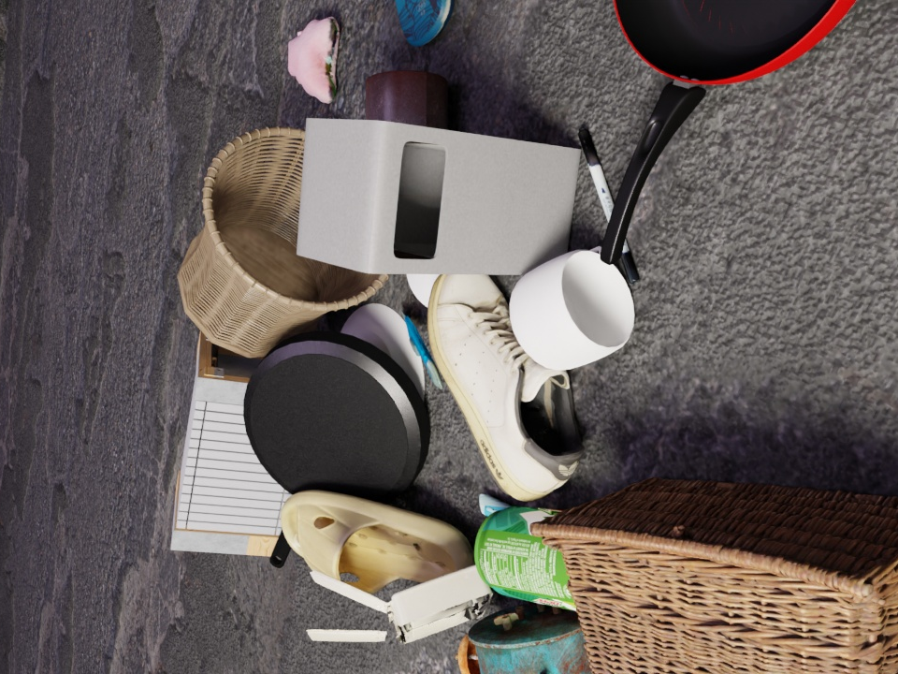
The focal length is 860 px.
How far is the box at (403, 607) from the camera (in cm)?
85.3
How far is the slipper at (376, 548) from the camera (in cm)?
94.9
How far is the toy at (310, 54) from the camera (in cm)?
107.9
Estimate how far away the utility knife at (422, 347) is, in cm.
90.6
